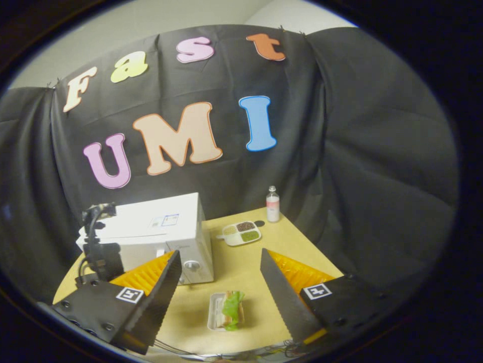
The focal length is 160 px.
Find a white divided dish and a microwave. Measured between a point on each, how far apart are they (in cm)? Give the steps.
White divided dish: at (240, 233), depth ≈ 67.2 cm
Microwave: at (168, 229), depth ≈ 39.9 cm
Gap across the image ≈ 25.0 cm
Depth gap = 67.2 - 39.9 = 27.3 cm
Distance = √(gap across the image² + depth gap²) = √(25.0² + 27.3²) = 37.0 cm
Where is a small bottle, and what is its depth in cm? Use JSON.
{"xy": [272, 204], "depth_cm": 68.7}
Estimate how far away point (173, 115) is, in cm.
63.7
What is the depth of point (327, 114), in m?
0.665
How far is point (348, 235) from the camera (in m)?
0.700
